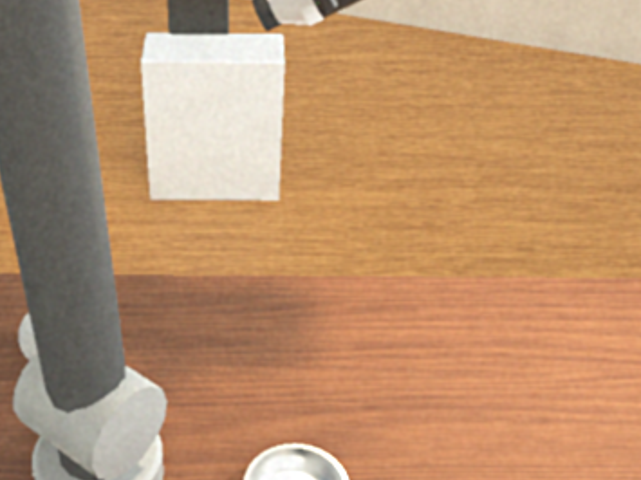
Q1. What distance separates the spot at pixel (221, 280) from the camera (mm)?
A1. 975 millimeters

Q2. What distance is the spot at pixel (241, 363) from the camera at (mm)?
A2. 884 millimeters

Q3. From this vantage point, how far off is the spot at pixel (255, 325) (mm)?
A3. 925 millimeters

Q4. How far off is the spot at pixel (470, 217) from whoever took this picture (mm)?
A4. 2470 millimeters

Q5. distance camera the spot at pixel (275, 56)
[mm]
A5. 2229 millimeters

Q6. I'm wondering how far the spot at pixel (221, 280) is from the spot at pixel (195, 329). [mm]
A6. 78 millimeters

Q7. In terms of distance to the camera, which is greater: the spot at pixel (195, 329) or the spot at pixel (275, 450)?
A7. the spot at pixel (195, 329)

